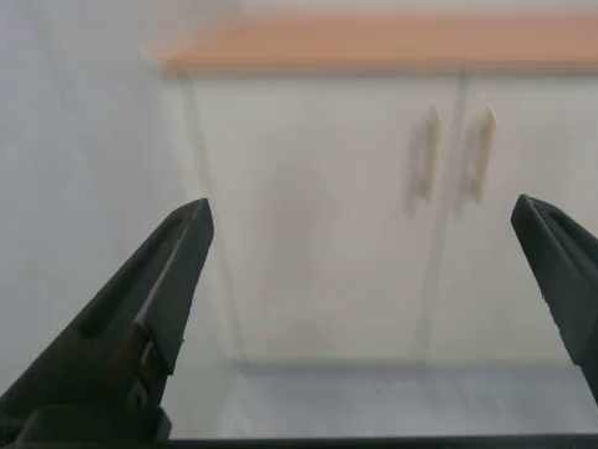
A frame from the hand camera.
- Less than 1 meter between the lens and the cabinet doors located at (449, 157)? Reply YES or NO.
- YES
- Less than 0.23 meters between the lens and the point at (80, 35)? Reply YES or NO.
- NO
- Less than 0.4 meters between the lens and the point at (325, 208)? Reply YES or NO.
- NO
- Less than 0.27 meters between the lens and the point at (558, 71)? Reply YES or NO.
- NO
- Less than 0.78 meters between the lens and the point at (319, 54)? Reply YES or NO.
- YES
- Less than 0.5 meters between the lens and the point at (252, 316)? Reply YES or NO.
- NO
